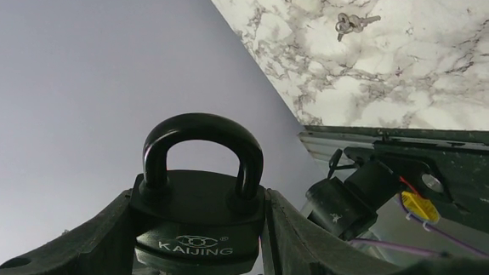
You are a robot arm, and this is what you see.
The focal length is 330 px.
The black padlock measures 5.2cm across.
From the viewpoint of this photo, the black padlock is 12.3cm away.
